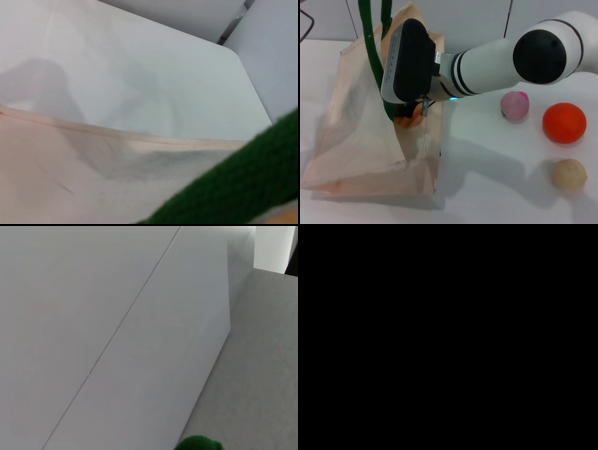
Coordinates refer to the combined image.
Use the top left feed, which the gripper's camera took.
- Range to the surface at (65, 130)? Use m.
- 0.299 m
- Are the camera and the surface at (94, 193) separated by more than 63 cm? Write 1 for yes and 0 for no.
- 0
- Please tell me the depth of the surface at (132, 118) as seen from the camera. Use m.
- 0.359 m
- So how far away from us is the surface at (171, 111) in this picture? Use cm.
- 40.0 cm
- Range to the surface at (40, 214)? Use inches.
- 9.3 in
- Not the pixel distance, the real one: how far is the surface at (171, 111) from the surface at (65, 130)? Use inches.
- 6.2 in
